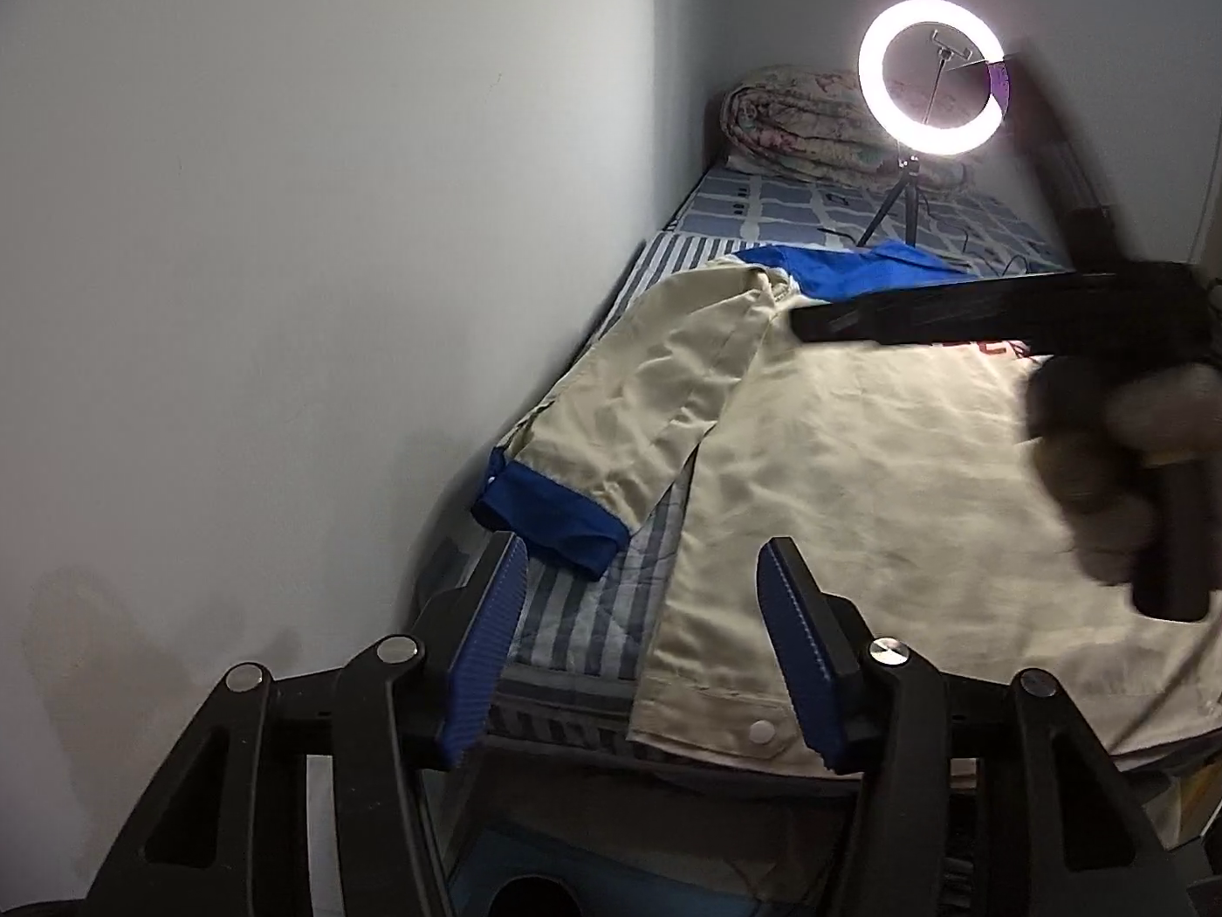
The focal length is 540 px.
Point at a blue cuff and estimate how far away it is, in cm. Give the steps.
Location: (546, 515)
Edge pixels: (483, 482), (614, 556)
Size in the image = √((614 − 483)² + (556 − 482)²) = 150 px
Actual size ≈ 10.8 cm
Distance = focal length × actual size ÷ size in the image = 540 × 10.8 ÷ 150 = 38.9 cm
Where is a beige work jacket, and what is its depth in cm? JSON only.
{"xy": [854, 489], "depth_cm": 41.2}
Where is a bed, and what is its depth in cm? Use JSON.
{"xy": [581, 644], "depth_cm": 30.6}
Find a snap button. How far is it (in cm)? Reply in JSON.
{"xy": [758, 732], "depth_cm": 26.0}
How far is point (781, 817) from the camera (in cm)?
46.1
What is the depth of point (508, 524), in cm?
36.8
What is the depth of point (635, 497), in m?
0.40
